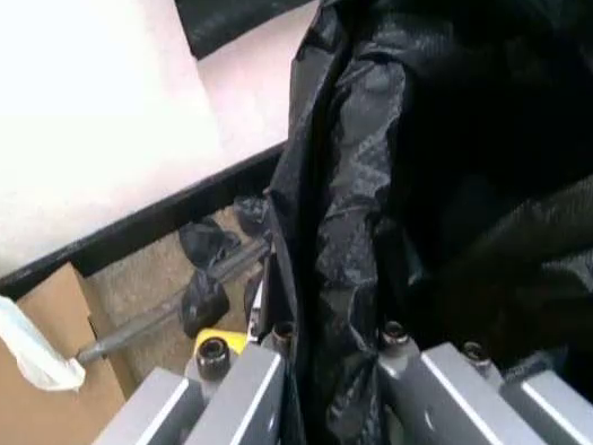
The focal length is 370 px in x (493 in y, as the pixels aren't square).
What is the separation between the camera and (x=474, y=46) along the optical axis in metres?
0.132

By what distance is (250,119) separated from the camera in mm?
452

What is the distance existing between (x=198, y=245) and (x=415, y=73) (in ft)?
1.397

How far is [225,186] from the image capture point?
50.7 centimetres

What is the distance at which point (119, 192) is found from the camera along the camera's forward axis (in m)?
0.431

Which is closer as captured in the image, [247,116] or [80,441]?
[80,441]

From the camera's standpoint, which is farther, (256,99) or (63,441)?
(256,99)

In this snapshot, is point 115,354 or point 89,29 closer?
point 89,29

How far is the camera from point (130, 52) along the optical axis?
0.342m

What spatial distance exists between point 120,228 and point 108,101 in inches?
5.92

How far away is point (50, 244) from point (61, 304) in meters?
0.061

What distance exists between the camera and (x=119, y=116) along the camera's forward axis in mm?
372

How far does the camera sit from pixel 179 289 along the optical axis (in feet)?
1.579

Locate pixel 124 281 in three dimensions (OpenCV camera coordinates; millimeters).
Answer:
(-234, 61, 488)

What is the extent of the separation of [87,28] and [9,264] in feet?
0.838

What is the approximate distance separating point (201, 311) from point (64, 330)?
0.152 meters

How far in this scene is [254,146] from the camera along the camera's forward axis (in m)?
0.487

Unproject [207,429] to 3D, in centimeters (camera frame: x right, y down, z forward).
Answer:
(-1.7, 3.0, 6.7)

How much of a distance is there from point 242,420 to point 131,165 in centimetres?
39.5

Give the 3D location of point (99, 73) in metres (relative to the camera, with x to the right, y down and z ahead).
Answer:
(-0.184, -0.104, 0.340)

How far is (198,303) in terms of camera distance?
43.3 cm
